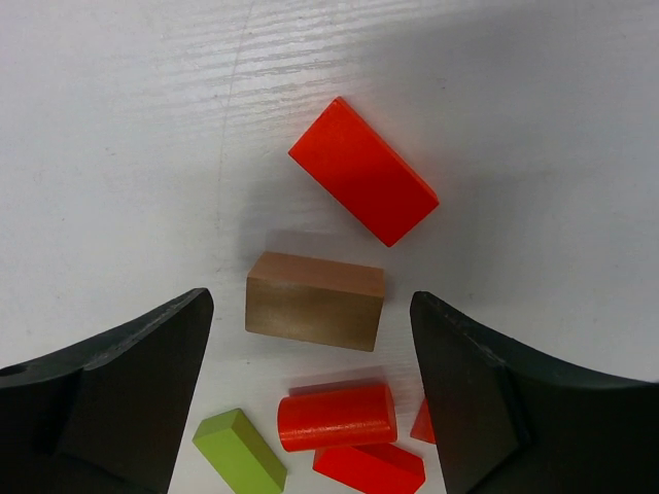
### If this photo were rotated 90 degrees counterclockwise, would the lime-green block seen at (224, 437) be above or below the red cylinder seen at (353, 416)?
below

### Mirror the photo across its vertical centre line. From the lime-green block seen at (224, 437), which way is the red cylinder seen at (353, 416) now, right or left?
left

